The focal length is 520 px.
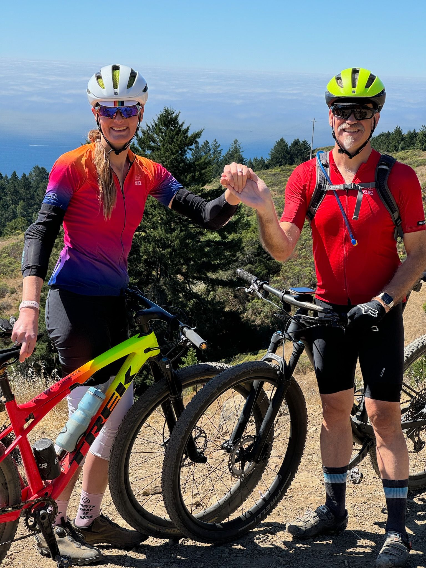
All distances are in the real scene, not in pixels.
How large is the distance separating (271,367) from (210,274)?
30.7 m

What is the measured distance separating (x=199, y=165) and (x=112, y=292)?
29.7 metres

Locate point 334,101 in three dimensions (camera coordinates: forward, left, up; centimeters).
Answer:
(289, -68, 102)

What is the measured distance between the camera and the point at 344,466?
3.23 metres

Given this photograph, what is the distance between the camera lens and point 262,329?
29.8 metres

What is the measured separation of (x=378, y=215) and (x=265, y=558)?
2.04 meters

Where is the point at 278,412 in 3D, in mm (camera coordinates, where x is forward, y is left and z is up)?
(3256, -410, -808)

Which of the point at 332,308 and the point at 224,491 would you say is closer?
the point at 332,308

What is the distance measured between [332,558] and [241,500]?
2.11ft

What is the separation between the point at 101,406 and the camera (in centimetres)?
281

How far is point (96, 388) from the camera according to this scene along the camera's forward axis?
280cm

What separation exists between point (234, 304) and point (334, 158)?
30142 millimetres

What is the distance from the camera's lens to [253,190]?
2.73m

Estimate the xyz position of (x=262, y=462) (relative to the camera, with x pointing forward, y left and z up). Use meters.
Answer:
(3.29, -0.32, -1.14)

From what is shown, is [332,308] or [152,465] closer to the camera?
[332,308]

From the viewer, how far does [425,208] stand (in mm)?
21906

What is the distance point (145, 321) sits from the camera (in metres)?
2.92

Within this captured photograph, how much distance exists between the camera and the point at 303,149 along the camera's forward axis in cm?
7712

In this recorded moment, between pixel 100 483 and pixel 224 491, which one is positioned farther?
pixel 224 491

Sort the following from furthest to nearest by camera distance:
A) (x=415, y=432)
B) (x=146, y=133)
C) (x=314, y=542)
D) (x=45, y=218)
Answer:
(x=146, y=133) → (x=415, y=432) → (x=314, y=542) → (x=45, y=218)

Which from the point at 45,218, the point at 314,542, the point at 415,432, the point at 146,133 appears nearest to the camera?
the point at 45,218

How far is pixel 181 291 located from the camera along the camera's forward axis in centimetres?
3094

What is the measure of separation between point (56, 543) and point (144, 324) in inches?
49.2
